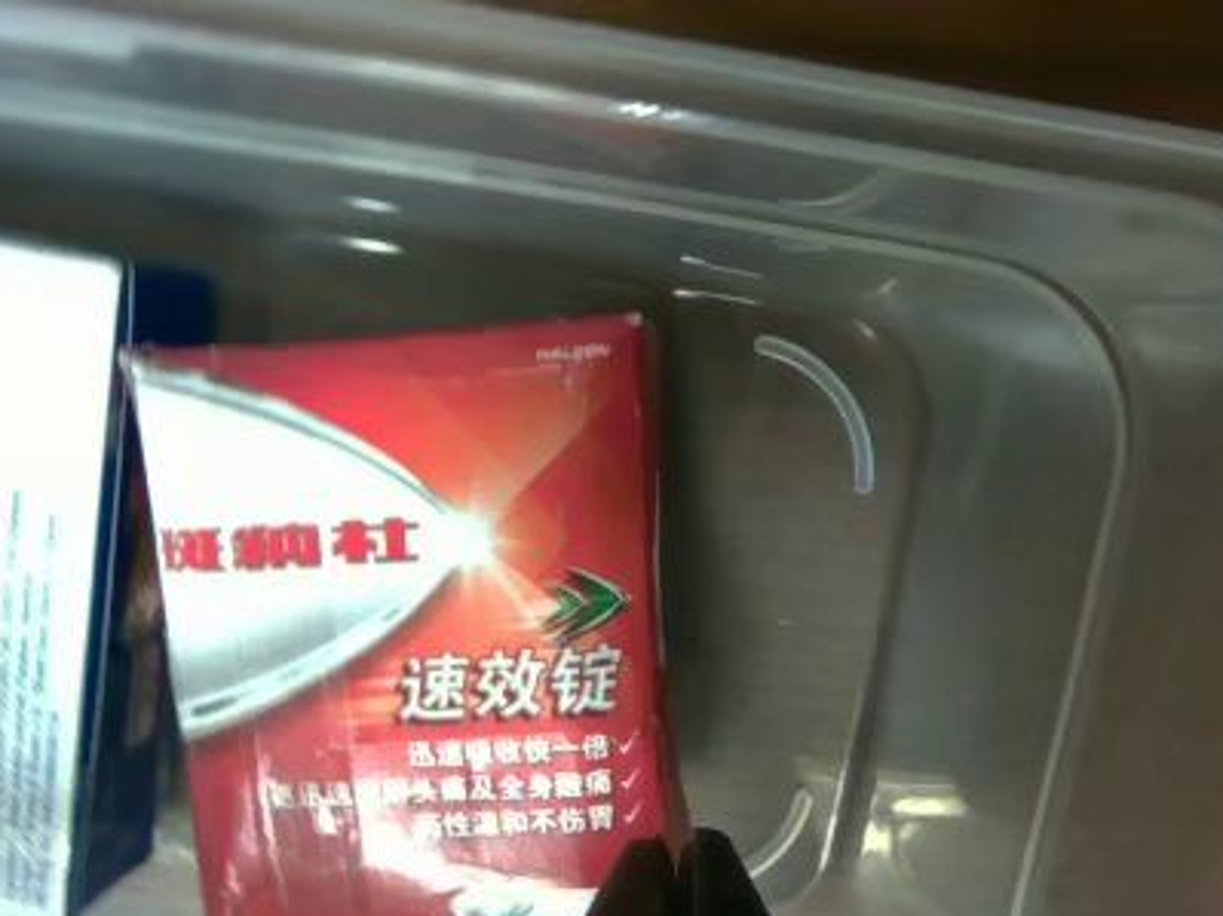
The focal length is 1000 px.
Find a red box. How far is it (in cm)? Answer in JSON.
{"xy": [406, 476], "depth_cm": 12.9}
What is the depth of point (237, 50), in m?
0.152
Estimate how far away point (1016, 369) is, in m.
0.166
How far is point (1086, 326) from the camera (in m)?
0.165
